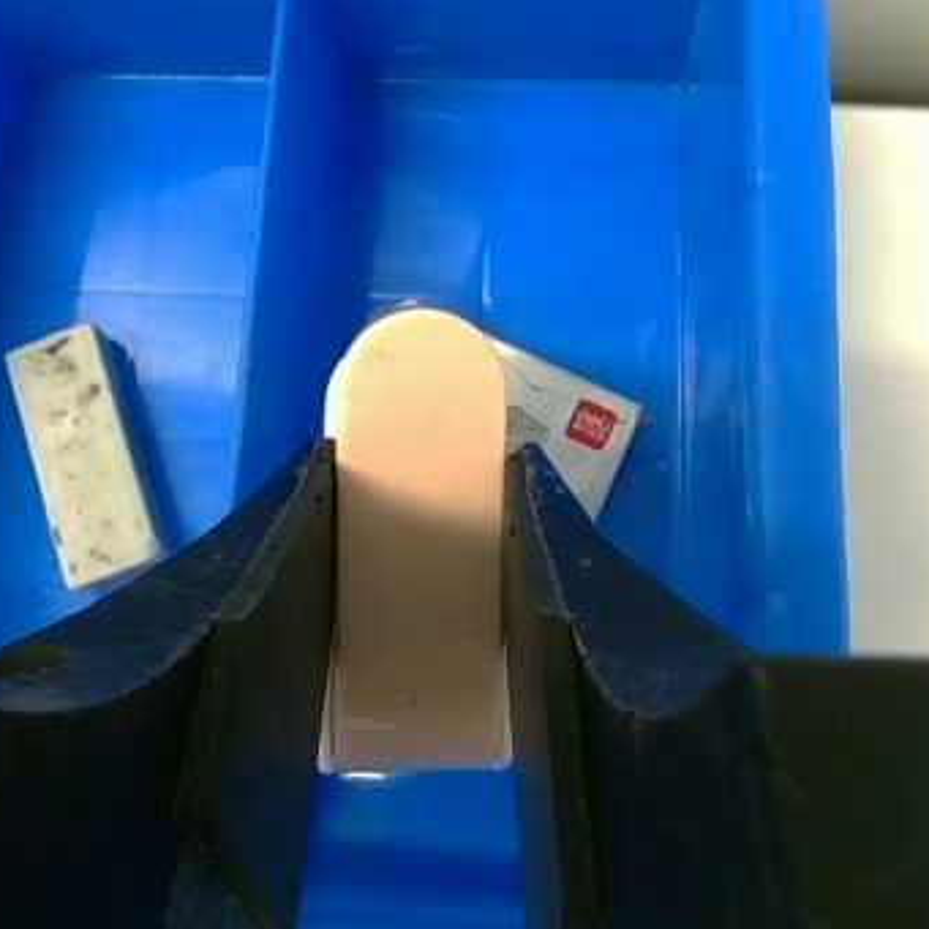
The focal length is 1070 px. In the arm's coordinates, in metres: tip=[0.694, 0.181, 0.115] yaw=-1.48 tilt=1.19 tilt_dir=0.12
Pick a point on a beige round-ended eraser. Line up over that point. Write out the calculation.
Beige round-ended eraser: at (420, 423)
Spot straight below the gripper: (420, 470)
Error right in the image ≈ 0.002 m
Error up in the image ≈ 0.003 m
Image right, in the arm's axes = (cos(yaw), sin(yaw)) = (cos(-1.48), sin(-1.48)) = (0.091, -0.996)
Image up, in the arm's axes = (-sin(yaw), cos(yaw)) = (0.996, 0.091)
Move = error right × image right + error up × image up = 0.002 × (0.091, -0.996) + 0.003 × (0.996, 0.091) = (0.003, -0.002) m
Target = tip + move = (0.694, 0.181) + (0.003, -0.002) = (0.697, 0.179) m
Distance to move = √(0.003² + (-0.002)²) = 0.004 m
Lined up before the move (within 0.02 m)? 0.004 < 0.02, so yes
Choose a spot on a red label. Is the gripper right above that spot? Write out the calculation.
Red label: at (576, 431)
Spot straight below the gripper: (420, 470)
Error right in the image ≈ 0.022 m
Error up in the image ≈ 0.020 m
Image right, in the arm's axes = (cos(yaw), sin(yaw)) = (cos(-1.48), sin(-1.48)) = (0.091, -0.996)
Image up, in the arm's axes = (-sin(yaw), cos(yaw)) = (0.996, 0.091)
Move = error right × image right + error up × image up = 0.022 × (0.091, -0.996) + 0.020 × (0.996, 0.091) = (0.022, -0.020) m
Target = tip + move = (0.694, 0.181) + (0.022, -0.020) = (0.716, 0.161) m
Distance to move = √(0.022² + (-0.020)²) = 0.030 m
Lined up (within 0.02 m)? 0.030 ≥ 0.02, so no
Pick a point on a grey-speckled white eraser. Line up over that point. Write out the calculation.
Grey-speckled white eraser: at (85, 456)
Spot straight below the gripper: (420, 470)
Error right in the image ≈ -0.080 m
Error up in the image ≈ 0.017 m
Image right, in the arm's axes = (cos(yaw), sin(yaw)) = (cos(-1.48), sin(-1.48)) = (0.091, -0.996)
Image up, in the arm's axes = (-sin(yaw), cos(yaw)) = (0.996, 0.091)
Move = error right × image right + error up × image up = -0.080 × (0.091, -0.996) + 0.017 × (0.996, 0.091) = (0.010, 0.081) m
Target = tip + move = (0.694, 0.181) + (0.010, 0.081) = (0.704, 0.262) m
Distance to move = √(0.010² + 0.081²) = 0.082 m
Lined up before the move (within 0.02 m)? 0.082 ≥ 0.02, so no
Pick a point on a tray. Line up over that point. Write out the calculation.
Tray: at (780, 232)
Spot straight below the gripper: (420, 470)
Error right in the image ≈ 0.053 m
Error up in the image ≈ 0.036 m
Image right, in the arm's axes = (cos(yaw), sin(yaw)) = (cos(-1.48), sin(-1.48)) = (0.091, -0.996)
Image up, in the arm's axes = (-sin(yaw), cos(yaw)) = (0.996, 0.091)
Move = error right × image right + error up × image up = 0.053 × (0.091, -0.996) + 0.036 × (0.996, 0.091) = (0.041, -0.050) m
Target = tip + move = (0.694, 0.181) + (0.041, -0.050) = (0.735, 0.131) m
Distance to move = √(0.041² + (-0.050)²) = 0.065 m
Lined up before the move (within 0.02 m)? 0.065 ≥ 0.02, so no
